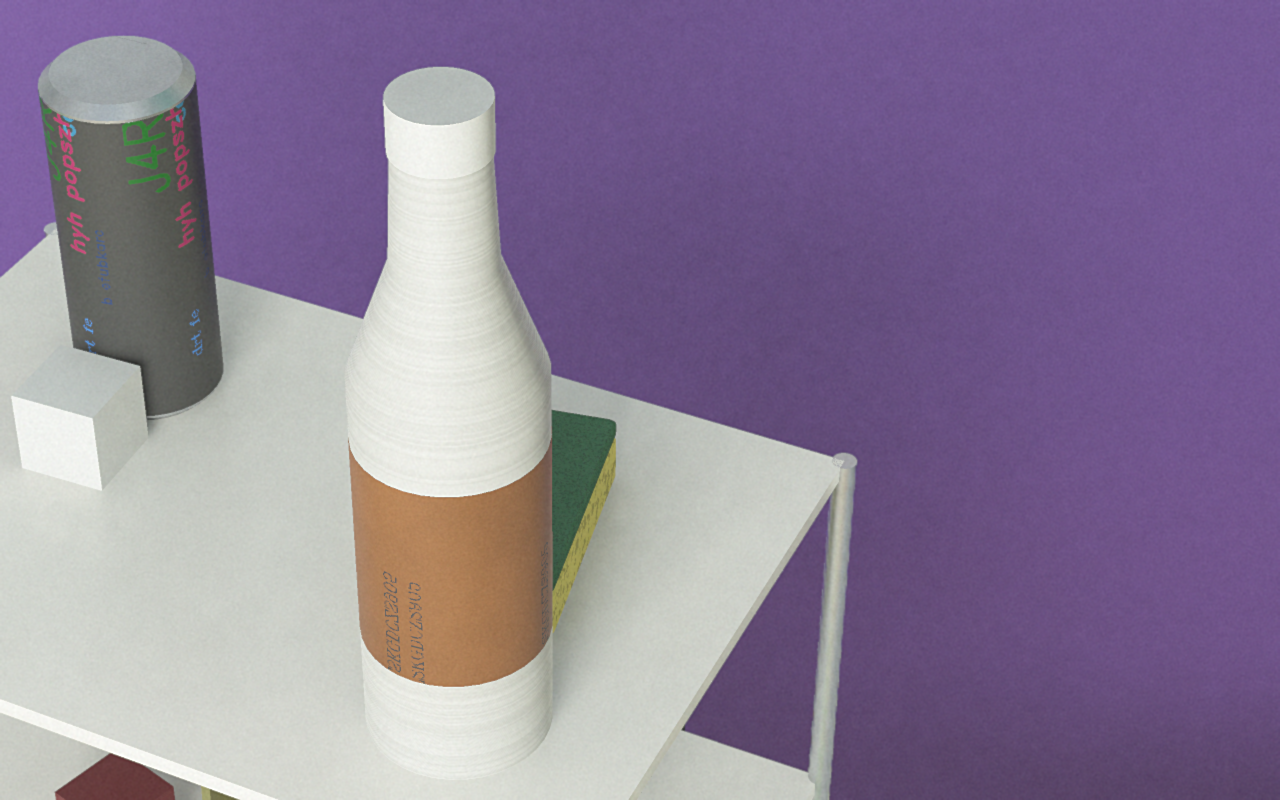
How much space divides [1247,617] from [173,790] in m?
0.893

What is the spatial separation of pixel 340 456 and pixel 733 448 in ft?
0.463

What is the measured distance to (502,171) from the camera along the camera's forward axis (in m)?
1.482

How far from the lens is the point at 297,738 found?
0.878 metres

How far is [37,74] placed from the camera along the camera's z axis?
1419mm

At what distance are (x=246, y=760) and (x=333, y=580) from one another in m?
0.088

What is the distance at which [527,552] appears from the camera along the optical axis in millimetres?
821

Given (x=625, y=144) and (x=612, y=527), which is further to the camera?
(x=625, y=144)

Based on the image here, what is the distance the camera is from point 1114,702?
1773mm

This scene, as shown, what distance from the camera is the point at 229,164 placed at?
4.800ft

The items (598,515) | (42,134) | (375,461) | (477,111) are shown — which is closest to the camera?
(477,111)

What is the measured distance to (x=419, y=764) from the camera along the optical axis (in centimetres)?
86.3

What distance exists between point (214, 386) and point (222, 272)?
0.503 meters

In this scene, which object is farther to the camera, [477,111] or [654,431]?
[654,431]

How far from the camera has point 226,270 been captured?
4.935 ft

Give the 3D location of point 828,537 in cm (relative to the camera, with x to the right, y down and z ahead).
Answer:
(6.9, 5.0, 101.2)

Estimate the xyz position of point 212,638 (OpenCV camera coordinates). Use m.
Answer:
(-0.141, 0.079, 0.914)
